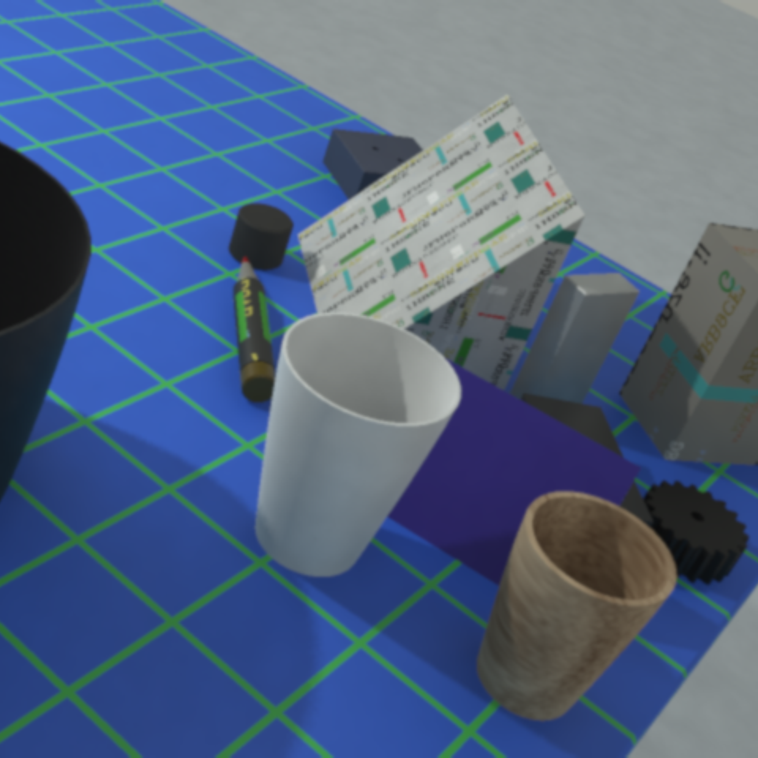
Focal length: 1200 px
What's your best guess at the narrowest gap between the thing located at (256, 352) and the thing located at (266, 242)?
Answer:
0.5 cm
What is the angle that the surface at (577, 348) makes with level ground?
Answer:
90°
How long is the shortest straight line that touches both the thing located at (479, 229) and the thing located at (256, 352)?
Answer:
3.5 cm
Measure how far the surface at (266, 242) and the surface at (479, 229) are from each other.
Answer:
12.5 cm
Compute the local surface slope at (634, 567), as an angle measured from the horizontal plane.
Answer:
85°
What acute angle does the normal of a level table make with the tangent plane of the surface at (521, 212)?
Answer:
40°
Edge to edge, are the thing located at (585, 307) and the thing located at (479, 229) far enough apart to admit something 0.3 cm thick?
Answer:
yep
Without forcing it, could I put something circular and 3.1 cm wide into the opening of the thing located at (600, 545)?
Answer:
yep
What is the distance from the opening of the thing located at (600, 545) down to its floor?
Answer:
7.5 cm
